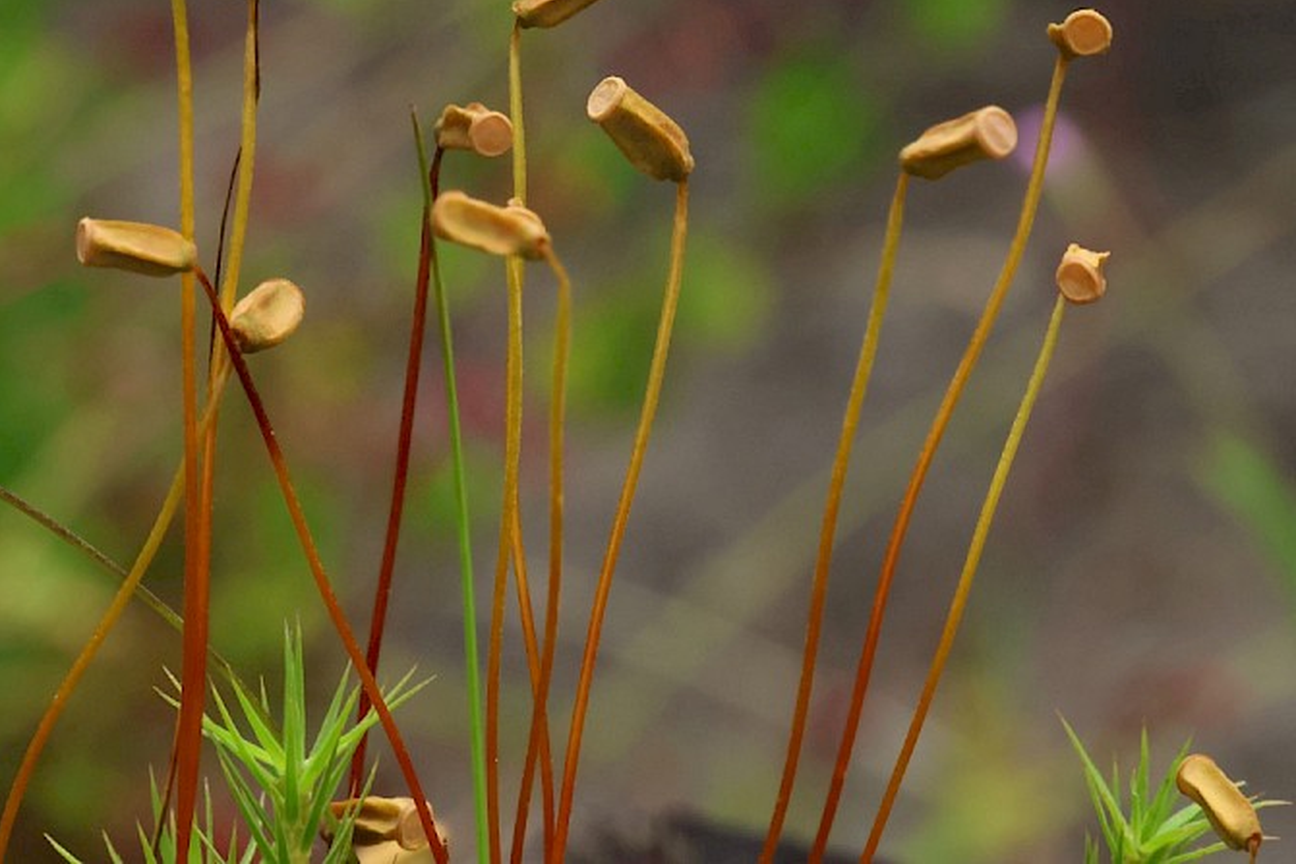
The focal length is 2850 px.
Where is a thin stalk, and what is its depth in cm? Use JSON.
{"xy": [206, 464], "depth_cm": 10.3}
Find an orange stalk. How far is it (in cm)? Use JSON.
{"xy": [927, 460], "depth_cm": 10.4}
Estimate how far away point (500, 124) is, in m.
0.10
